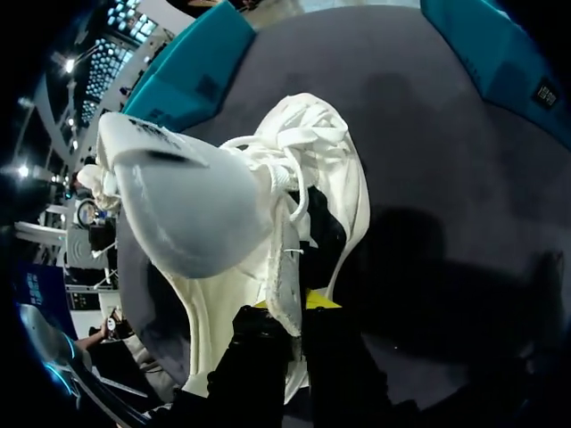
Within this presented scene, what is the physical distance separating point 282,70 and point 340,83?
107 millimetres

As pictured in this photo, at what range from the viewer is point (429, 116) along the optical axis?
140 mm

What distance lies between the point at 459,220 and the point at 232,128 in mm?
304

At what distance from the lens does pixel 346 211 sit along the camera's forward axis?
0.436 feet

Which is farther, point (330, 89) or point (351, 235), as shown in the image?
point (330, 89)

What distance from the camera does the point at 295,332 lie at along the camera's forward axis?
78 millimetres

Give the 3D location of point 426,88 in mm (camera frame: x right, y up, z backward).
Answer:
(150, 153, -141)

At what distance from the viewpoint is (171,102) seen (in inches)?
8.46

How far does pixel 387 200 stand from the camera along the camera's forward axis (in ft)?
0.507

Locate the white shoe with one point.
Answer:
(268, 177)

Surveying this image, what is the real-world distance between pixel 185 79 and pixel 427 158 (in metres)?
0.338

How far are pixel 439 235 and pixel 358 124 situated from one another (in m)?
0.136

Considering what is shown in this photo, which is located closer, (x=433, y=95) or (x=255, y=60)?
(x=433, y=95)

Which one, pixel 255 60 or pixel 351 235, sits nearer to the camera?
pixel 351 235

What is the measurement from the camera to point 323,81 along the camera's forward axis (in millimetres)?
194

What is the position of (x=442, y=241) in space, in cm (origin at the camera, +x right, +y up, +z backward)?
(12.8, -1.9, -13.0)

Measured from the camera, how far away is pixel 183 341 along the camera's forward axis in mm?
252

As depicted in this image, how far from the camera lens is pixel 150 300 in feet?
1.031
